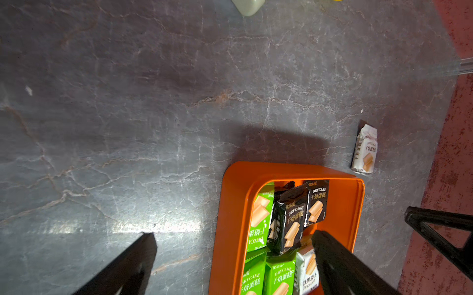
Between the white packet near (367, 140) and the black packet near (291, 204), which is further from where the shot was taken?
The white packet

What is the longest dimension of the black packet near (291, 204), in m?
0.075 meters

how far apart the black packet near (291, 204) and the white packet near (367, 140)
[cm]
21.4 centimeters

